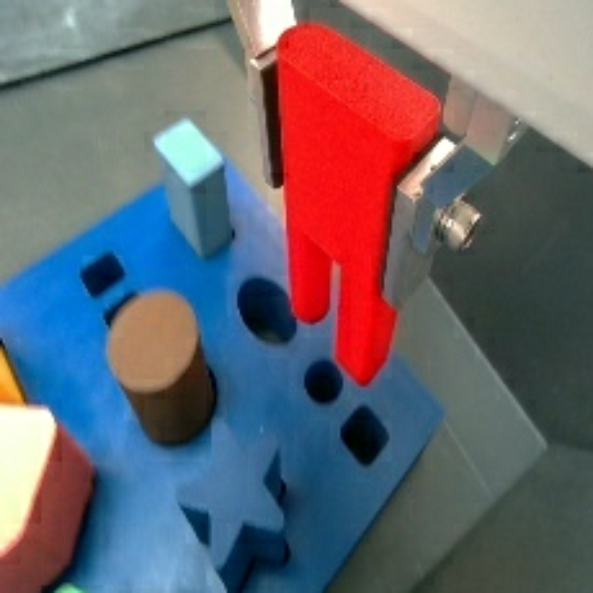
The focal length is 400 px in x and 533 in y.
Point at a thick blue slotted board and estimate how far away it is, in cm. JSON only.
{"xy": [135, 547], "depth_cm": 19.0}
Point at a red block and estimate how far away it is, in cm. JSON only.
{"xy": [351, 122], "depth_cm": 11.1}
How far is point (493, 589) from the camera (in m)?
0.210
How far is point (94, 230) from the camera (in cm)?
27.4
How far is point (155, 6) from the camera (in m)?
0.462
